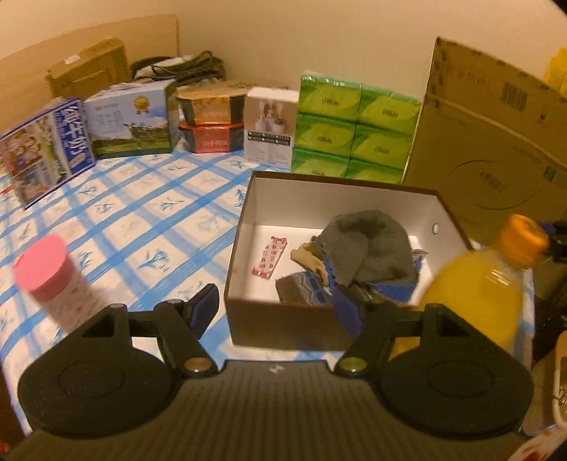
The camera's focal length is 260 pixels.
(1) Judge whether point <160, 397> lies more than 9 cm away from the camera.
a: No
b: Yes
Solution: a
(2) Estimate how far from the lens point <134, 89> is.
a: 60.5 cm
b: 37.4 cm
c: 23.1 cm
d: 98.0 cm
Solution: a
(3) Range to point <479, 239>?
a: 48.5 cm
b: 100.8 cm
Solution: a
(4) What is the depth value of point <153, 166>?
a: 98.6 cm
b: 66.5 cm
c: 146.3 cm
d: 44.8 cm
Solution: b
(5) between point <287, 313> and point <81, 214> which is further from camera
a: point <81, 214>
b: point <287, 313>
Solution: a
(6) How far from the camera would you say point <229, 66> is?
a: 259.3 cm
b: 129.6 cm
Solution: b
